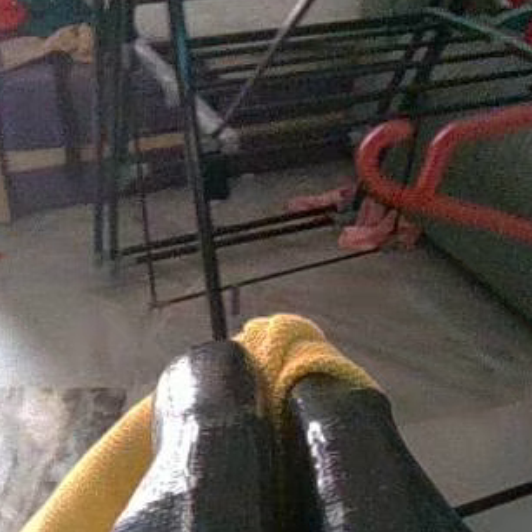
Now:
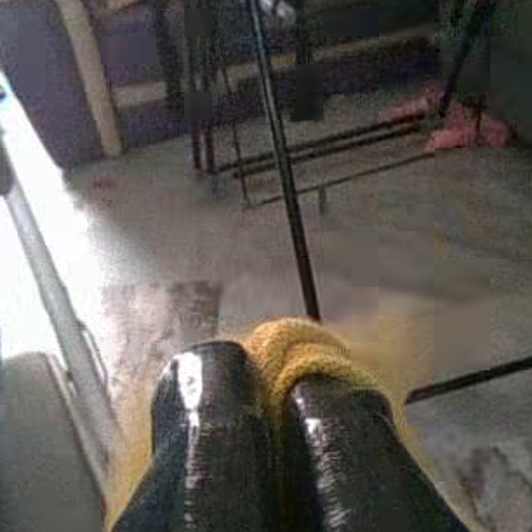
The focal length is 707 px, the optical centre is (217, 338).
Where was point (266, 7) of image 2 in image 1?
[207, 129]
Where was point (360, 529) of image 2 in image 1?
on the gripper
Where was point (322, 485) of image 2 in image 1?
on the gripper
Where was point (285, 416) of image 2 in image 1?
on the gripper
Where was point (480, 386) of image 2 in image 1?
out of view
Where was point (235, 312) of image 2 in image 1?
hidden
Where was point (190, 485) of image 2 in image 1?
on the gripper
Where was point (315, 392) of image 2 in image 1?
on the gripper
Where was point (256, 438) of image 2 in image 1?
on the gripper
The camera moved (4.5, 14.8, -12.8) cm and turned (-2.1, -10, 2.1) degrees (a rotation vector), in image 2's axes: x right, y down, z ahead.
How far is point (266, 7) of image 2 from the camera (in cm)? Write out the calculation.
Match in image 1: (207, 129)
Lens distortion: small
Without the rotation = (207, 129) rotated by (2.1, 10, -2.1) degrees = (324, 96)
Disparity in y = 96 - 7 = 89 px
Pixels from centre = 96 - 338 = -242 px
Depth = (focal length * move down - pixels from centre * move ahead) / disparity = (707 * 14.8 - (-242) * (-12.8)) / 89 = (10463.6 - 3097.6) / 89 = 7366 / 89 = 82.8 cm
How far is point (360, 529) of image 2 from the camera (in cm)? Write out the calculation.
Match in image 1: it moves with the camera, so can't triangulate
Depth ~ 6.1 cm
